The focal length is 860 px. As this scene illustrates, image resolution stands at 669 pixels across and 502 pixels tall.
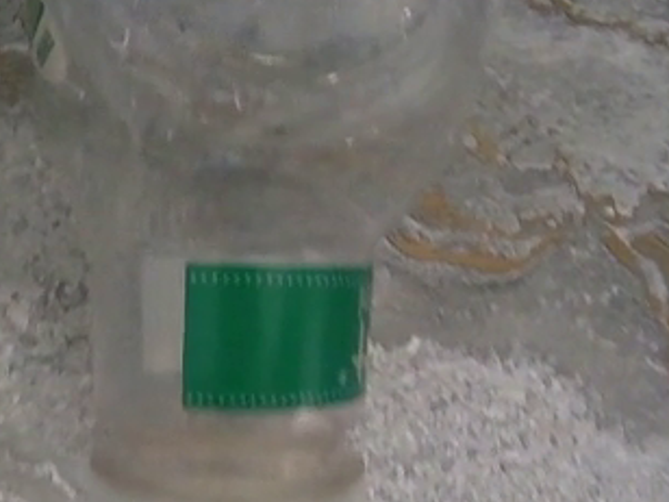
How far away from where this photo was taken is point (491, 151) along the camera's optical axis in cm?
16.8

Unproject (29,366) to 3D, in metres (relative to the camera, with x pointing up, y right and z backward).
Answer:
(-0.020, -0.053, -0.143)

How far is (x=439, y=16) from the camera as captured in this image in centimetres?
10.6

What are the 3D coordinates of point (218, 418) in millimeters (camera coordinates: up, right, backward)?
(-22, -15, -108)

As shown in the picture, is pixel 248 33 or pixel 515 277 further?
pixel 515 277

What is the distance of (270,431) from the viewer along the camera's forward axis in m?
0.109

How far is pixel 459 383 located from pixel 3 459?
8.6cm

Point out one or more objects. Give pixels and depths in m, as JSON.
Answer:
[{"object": "bottle", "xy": [246, 264], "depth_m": 0.105}]

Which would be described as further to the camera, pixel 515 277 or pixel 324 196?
pixel 515 277

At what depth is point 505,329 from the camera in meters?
0.170

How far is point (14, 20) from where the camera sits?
0.467 feet

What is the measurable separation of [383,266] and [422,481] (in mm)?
43

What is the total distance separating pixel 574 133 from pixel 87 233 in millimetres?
95

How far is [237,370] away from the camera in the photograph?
105 millimetres

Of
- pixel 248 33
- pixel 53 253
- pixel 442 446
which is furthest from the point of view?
pixel 442 446

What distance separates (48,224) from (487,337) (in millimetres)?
85

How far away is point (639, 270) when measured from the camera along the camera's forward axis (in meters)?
0.178

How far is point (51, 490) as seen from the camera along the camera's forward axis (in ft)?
0.472
